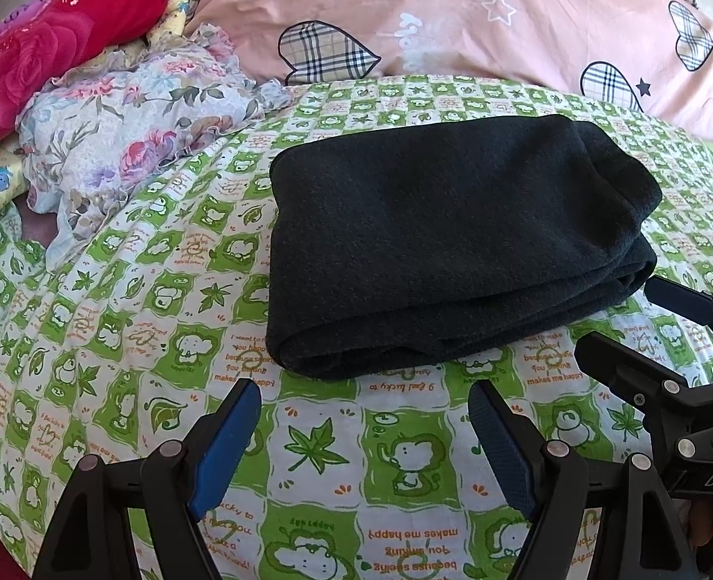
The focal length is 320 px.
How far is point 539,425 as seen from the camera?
0.403 ft

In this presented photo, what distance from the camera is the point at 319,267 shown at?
12.4cm

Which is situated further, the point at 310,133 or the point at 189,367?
the point at 310,133

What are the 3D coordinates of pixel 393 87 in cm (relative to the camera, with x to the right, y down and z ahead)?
(5.6, -31.8, 42.8)

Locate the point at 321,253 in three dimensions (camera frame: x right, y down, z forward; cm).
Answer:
(-1.4, -1.5, 12.8)

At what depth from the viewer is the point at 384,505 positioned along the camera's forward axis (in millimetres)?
105

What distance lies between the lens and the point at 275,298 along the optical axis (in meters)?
0.123

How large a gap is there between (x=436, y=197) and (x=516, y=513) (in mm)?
157

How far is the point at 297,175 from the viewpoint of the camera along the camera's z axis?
0.170 meters

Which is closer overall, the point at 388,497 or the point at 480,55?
the point at 388,497

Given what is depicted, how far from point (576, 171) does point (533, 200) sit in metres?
0.048

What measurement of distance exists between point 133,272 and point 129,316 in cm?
5.5

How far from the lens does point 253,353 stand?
167 millimetres

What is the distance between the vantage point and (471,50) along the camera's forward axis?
403mm

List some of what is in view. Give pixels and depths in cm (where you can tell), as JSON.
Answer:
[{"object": "pants", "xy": [454, 244], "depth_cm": 13.7}, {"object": "bed", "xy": [319, 468], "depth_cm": 11.9}, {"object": "red blanket", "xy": [49, 51]}, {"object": "pink pillow", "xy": [475, 15]}]

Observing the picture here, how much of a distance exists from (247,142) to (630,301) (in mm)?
432

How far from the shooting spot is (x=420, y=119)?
1.193ft

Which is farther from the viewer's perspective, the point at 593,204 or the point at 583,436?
the point at 593,204
